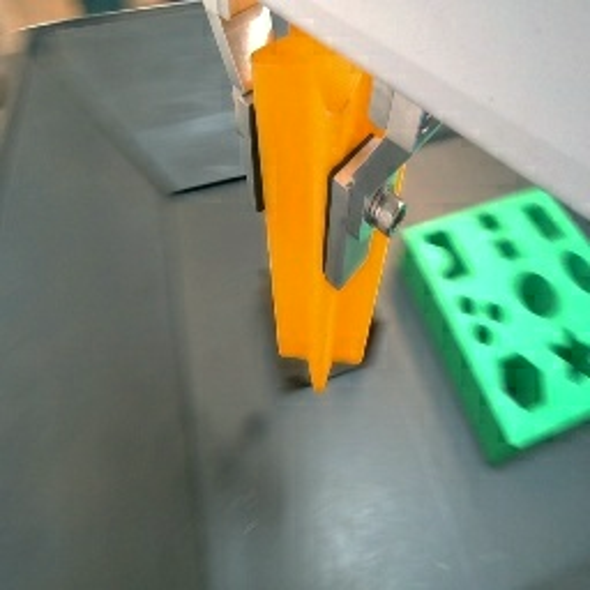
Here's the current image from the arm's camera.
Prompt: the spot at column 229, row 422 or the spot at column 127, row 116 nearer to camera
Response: the spot at column 229, row 422

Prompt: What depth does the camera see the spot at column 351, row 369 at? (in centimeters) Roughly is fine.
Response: 44 cm

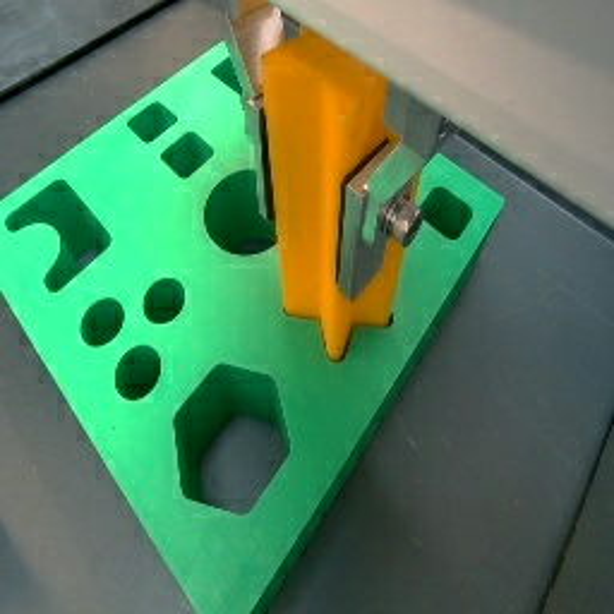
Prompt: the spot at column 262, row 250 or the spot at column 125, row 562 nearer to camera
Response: the spot at column 125, row 562

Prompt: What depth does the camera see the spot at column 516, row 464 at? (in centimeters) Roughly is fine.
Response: 21 cm

